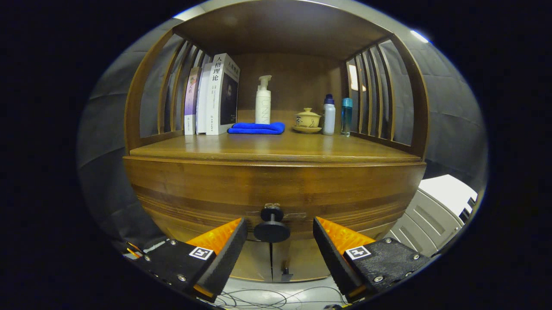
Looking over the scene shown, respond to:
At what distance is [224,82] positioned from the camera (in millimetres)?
297

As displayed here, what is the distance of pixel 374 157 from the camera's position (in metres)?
0.15

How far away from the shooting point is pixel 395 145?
0.23m

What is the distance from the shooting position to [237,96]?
1.437 ft

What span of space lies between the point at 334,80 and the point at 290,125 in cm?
27.5

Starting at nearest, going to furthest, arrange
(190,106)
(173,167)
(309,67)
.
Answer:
(173,167)
(190,106)
(309,67)

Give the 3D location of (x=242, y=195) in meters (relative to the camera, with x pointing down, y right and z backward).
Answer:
(0.046, -0.043, -0.154)

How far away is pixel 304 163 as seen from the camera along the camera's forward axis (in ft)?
0.49

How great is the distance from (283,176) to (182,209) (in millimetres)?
161

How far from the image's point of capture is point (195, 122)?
32.8 cm

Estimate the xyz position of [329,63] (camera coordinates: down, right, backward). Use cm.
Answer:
(-43.2, 19.1, -39.0)

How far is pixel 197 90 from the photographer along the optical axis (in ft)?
0.96

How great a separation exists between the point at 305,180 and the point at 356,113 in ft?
1.33

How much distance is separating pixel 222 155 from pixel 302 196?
0.345 ft

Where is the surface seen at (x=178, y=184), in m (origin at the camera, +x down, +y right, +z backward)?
(0.035, -0.134, -0.150)

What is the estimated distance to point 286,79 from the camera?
0.42 metres

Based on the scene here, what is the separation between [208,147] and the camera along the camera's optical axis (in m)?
0.18

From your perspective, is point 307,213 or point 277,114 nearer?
point 307,213

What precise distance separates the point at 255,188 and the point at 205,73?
0.36m

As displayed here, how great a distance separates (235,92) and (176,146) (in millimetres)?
320

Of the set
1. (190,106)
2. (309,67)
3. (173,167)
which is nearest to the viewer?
(173,167)

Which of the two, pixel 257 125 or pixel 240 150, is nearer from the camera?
pixel 240 150
